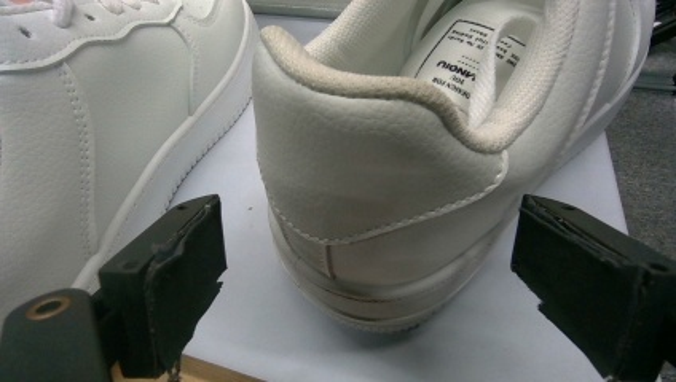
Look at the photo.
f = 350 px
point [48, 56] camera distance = 11.1 cm
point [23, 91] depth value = 10.4 cm
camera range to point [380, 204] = 8.1 cm
